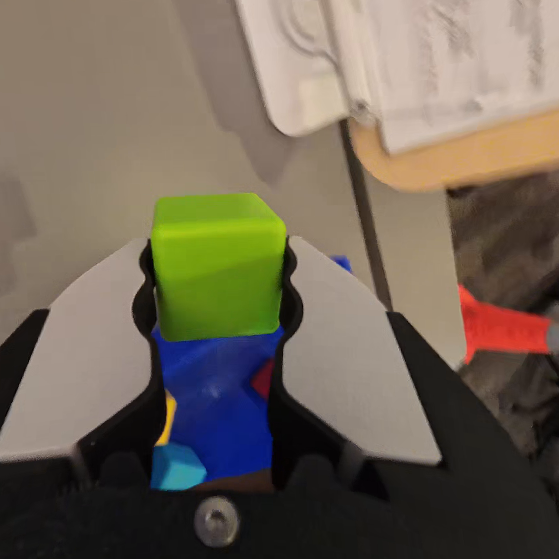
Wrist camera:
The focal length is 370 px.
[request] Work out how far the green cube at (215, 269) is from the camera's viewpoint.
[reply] Its depth is about 4.4in.
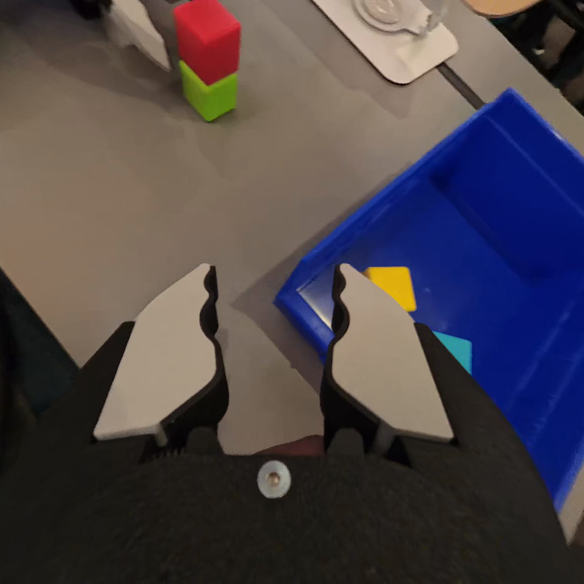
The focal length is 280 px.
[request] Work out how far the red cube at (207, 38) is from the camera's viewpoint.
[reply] Its depth is about 8.7in.
